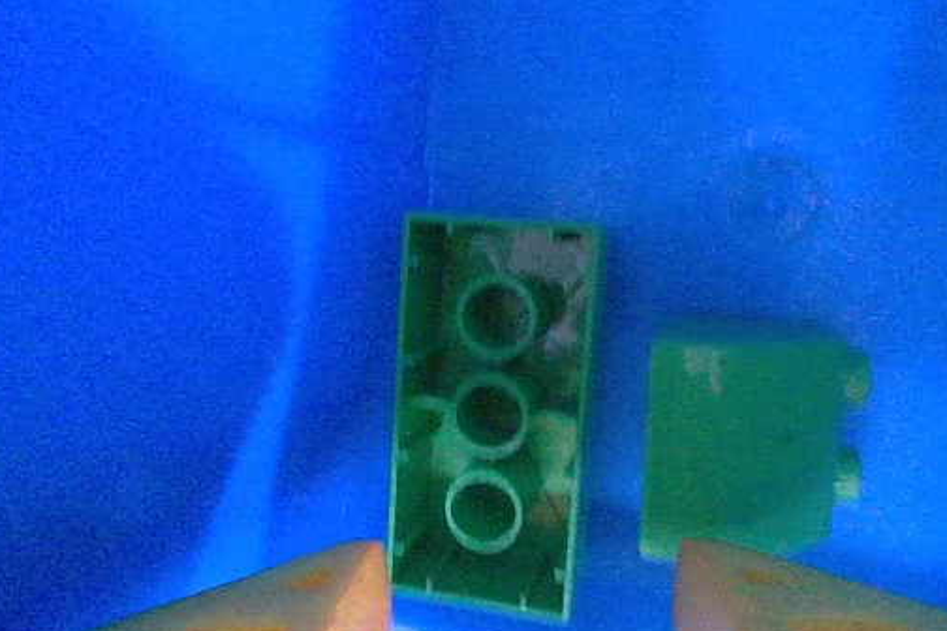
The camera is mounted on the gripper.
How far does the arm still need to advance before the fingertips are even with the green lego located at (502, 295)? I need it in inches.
1.8
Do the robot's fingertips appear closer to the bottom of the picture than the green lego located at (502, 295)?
yes
